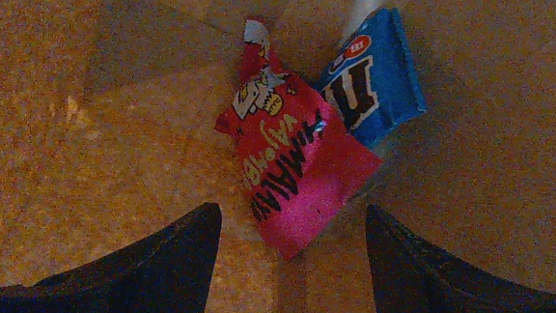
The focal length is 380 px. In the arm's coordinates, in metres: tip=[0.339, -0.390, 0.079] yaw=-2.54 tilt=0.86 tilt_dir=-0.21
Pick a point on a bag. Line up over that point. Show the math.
Bag: pixel (303, 163)
Spot straight below the gripper: (337, 200)
Gap right in the image ≈ -0.013 m
Gap up in the image ≈ 0.015 m
Image right, in the arm's axes = (cos(yaw), sin(yaw)) = (cos(-2.54), sin(-2.54)) = (-0.824, -0.566)
Image up, in the arm's axes = (-sin(yaw), cos(yaw)) = (0.566, -0.824)
Move = gap right × image right + gap up × image up = -0.013 × (-0.824, -0.566) + 0.015 × (0.566, -0.824) = (0.019, -0.005) m
Goal = tip + move = (0.339, -0.390) + (0.019, -0.005) = (0.358, -0.395) m
Length of the move = √(0.019² + (-0.005)²) = 0.01965 m
Lined up before moving (within 0.02 m)? 0.01965 < 0.02, so yes
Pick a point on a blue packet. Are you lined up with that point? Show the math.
Blue packet: pixel (370, 83)
Spot straight below the gripper: (337, 200)
Gap right in the image ≈ 0.012 m
Gap up in the image ≈ 0.049 m
Image right, in the arm's axes = (cos(yaw), sin(yaw)) = (cos(-2.54), sin(-2.54)) = (-0.824, -0.566)
Image up, in the arm's axes = (-sin(yaw), cos(yaw)) = (0.566, -0.824)
Move = gap right × image right + gap up × image up = 0.012 × (-0.824, -0.566) + 0.049 × (0.566, -0.824) = (0.018, -0.047) m
Goal = tip + move = (0.339, -0.390) + (0.018, -0.047) = (0.357, -0.437) m
Length of the move = √(0.018² + (-0.047)²) = 0.050 m
Lined up (within 0.02 m)? 0.050 ≥ 0.02, so no
